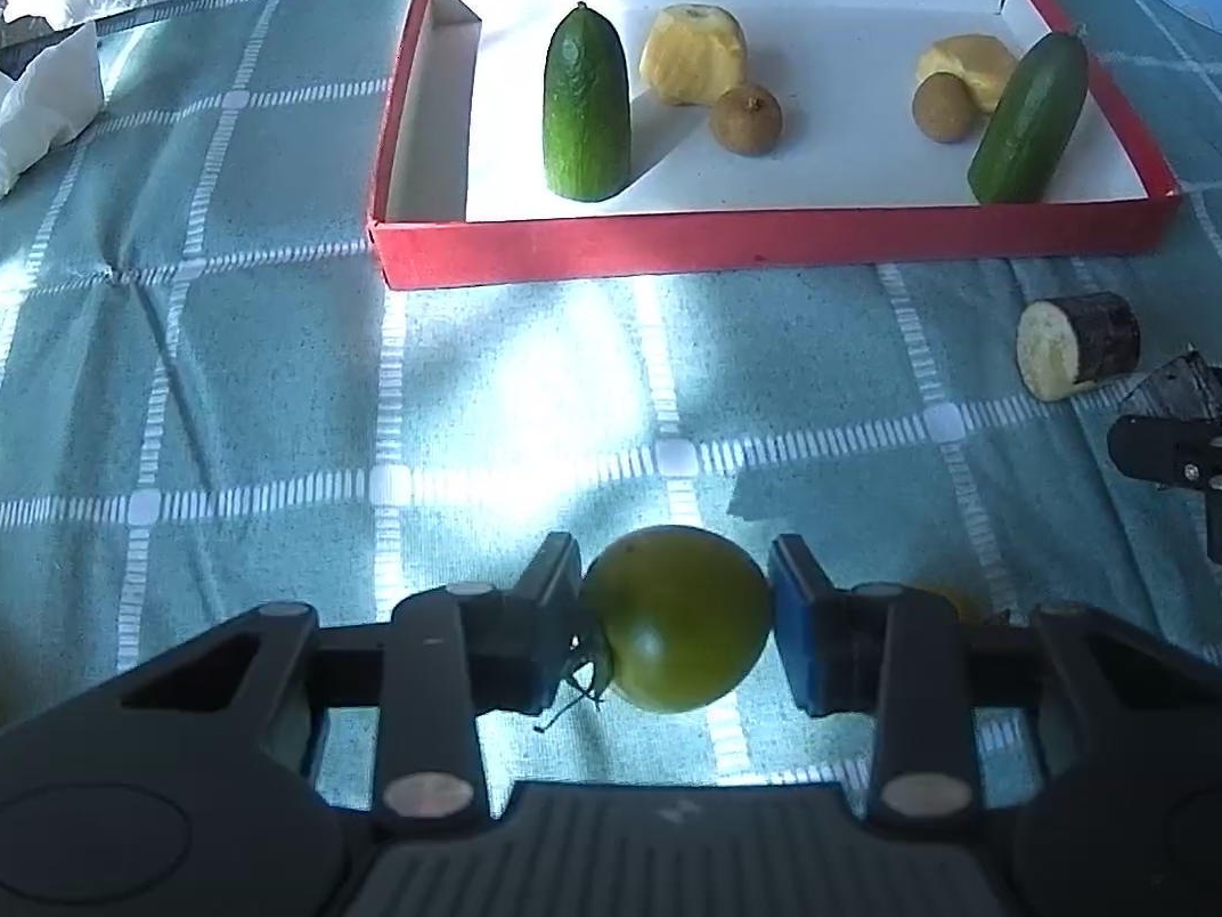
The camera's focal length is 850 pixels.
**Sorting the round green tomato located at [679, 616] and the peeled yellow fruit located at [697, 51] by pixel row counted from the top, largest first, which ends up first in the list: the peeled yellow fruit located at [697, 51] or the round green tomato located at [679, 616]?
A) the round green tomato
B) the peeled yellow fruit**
A

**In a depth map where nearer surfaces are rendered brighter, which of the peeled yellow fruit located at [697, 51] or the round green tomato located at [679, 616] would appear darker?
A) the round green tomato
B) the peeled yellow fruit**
B

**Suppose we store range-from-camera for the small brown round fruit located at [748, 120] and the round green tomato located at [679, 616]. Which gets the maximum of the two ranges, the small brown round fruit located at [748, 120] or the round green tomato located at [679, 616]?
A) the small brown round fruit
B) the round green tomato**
A

